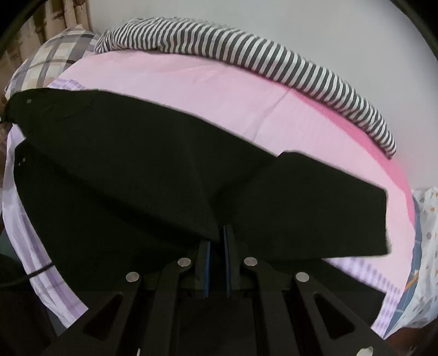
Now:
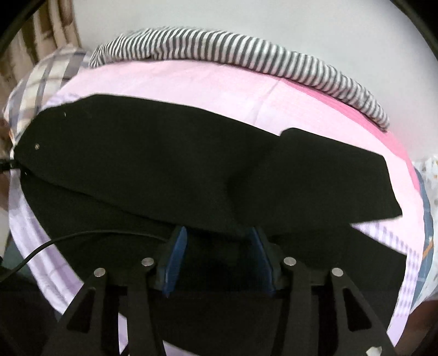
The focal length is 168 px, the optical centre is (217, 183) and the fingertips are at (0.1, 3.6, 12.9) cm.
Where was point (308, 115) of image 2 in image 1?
[313, 134]
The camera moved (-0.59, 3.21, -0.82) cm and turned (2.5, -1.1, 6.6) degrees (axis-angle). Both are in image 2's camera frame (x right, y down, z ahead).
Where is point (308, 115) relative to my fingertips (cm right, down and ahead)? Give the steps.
Match in image 1: (313, 134)
Lens distortion: too large to triangulate
Depth ≈ 25.7 cm
Right of the camera ≈ 16.8 cm
Down from the camera ≈ -12.5 cm
From the fingertips = (right, down, depth) − fingertips = (16.8, -12.5, 25.7) − (0.1, 3.6, 12.9) = (16.7, -16.1, 12.8) cm
Between the fingers? no
